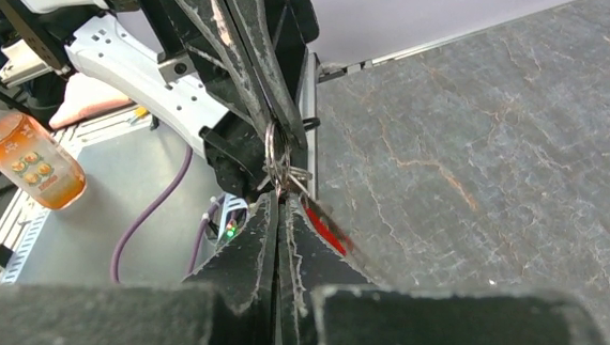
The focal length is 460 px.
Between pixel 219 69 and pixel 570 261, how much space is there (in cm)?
35.2

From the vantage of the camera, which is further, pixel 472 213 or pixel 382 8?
pixel 382 8

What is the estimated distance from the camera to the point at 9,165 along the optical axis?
650 millimetres

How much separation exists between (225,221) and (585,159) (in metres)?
0.400

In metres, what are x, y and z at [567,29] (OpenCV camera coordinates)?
(0.330, -0.181, 0.586)

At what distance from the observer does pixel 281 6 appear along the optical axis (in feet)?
0.648

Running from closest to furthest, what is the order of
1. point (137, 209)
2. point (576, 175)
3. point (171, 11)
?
point (171, 11), point (576, 175), point (137, 209)

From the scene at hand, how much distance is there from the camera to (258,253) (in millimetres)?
93

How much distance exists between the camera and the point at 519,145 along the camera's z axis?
0.499 meters

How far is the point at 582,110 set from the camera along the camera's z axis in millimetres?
498

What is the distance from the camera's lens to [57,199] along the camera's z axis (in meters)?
0.712

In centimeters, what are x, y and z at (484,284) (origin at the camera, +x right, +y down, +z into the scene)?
(15.7, 9.8, 41.7)

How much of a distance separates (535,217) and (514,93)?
0.576 ft

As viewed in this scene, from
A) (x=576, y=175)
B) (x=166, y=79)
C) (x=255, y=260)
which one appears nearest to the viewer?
(x=255, y=260)

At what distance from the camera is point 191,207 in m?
0.623

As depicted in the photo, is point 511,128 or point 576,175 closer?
point 576,175

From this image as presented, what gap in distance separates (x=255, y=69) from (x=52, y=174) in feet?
2.135

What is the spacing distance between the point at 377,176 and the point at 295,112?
0.399 metres

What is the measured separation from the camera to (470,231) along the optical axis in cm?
45.6

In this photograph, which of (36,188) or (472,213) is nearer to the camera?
(472,213)

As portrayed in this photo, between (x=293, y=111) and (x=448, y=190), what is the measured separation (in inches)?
14.82

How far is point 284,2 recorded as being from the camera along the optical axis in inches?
7.81

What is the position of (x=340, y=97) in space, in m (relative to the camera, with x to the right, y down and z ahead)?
(0.051, -0.108, 0.665)
